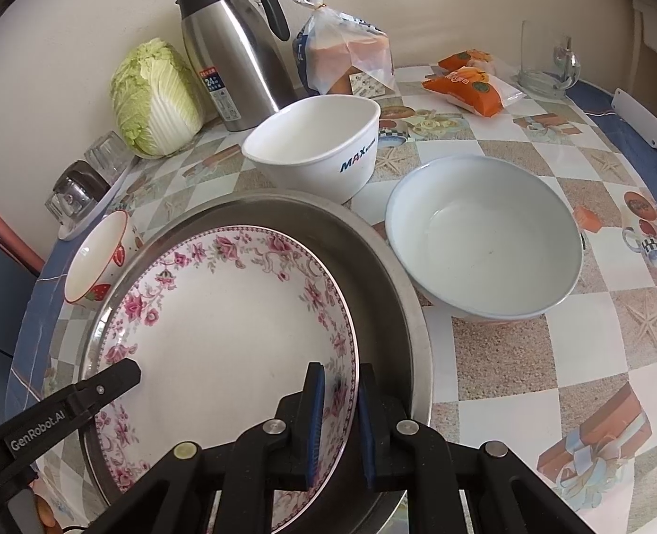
Please tell me the depth of the surface at column 216, row 252 as seen from the camera. Measure in centimetres. A rough figure will do.
Answer:
Approximately 18cm
Say the depth of the surface at column 526, row 178. Measure in centimetres. A rough figure will do.
Answer:
Approximately 15cm
Let me know the depth of the surface at column 112, row 325. Measure in centimetres. A rough figure will do.
Answer:
Approximately 16cm
How much larger is the depth of the surface at column 315, row 181 than that of the surface at column 348, row 514? Measure in centimetres. A rough figure will do.
Answer:
Approximately 13cm
Who's farther from the camera here, the surface at column 275, row 250 or the surface at column 561, row 165?
Answer:
The surface at column 561, row 165
Straight-line distance, the surface at column 315, row 181 to the surface at column 275, row 250? Measure in centimetres. A rough figure will do.
Answer:
Approximately 7cm
What's the as-the-crow-flies distance from the surface at column 526, row 178 to the surface at column 561, row 165? Measure in centimetres. A rough figure will do.
Answer:
Approximately 14cm
